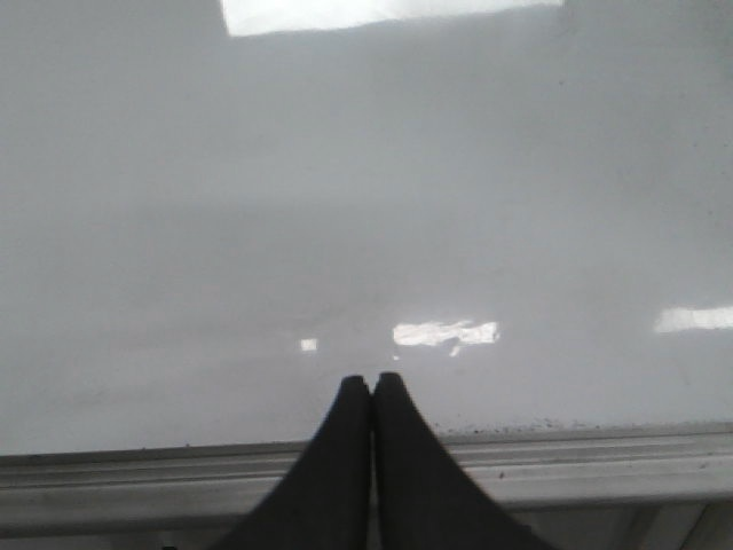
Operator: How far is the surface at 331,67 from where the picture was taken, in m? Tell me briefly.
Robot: The surface at 331,67 sits 0.165 m from the camera.
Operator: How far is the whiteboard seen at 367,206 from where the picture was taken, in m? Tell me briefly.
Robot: The whiteboard seen at 367,206 sits 0.163 m from the camera.
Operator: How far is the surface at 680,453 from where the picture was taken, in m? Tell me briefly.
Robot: The surface at 680,453 sits 0.159 m from the camera.
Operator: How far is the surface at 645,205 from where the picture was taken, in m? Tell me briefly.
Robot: The surface at 645,205 sits 0.164 m from the camera.
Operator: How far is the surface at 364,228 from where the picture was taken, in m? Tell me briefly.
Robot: The surface at 364,228 sits 0.163 m from the camera.
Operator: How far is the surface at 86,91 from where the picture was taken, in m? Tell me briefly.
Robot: The surface at 86,91 sits 0.163 m from the camera.
